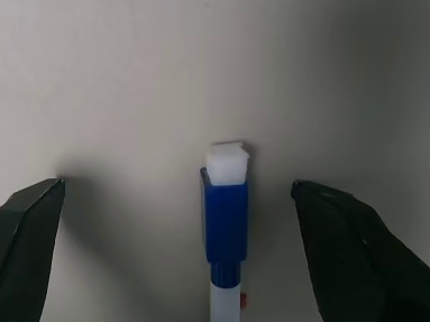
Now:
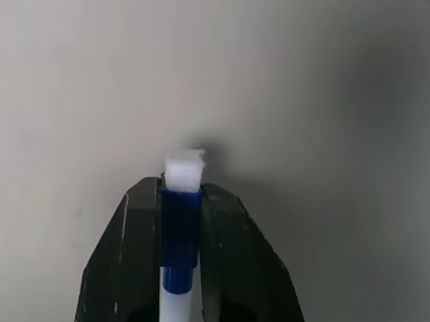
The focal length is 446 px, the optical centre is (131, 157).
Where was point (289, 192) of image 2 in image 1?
[280, 170]
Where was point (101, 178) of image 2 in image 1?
[65, 158]
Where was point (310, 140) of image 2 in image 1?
[305, 111]
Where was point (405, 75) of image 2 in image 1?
[420, 33]
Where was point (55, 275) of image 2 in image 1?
hidden
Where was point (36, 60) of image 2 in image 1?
out of view
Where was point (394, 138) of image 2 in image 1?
[403, 108]
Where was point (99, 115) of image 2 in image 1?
[59, 84]
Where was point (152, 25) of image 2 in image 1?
out of view
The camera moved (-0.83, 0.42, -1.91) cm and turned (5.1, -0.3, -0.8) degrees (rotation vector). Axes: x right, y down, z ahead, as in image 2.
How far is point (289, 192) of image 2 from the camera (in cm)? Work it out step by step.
In image 1: (280, 170)
Lens distortion: small
With the camera's turn undone = (280, 170) rotated by (-5.1, 0.3, 0.8) degrees = (283, 212)
Disparity in y = 212 - 192 = 20 px
Pixels from centre = 212 - 157 = 55 px
Depth = (focal length * move down - pixels from centre * move ahead) / disparity = (446 * 0.42 - 55 * (-1.91)) / 20 = (187.32 - (-105.05)) / 20 = 292.37 / 20 = 14.6 cm
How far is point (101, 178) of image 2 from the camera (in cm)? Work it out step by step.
In image 1: (65, 158)
Lens distortion: small
With the camera's turn undone = (65, 158) rotated by (-5.1, 0.3, 0.8) degrees = (67, 197)
Disparity in x = 67 - 101 = -34 px
Pixels from centre = 67 - 131 = -64 px
Depth = (focal length * move right - pixels from centre * move ahead) / disparity = (446 * (-0.83) - (-64) * (-1.91)) / (-34) = (-370.18 - 122.24) / (-34) = -492.42 / (-34) = 14.5 cm
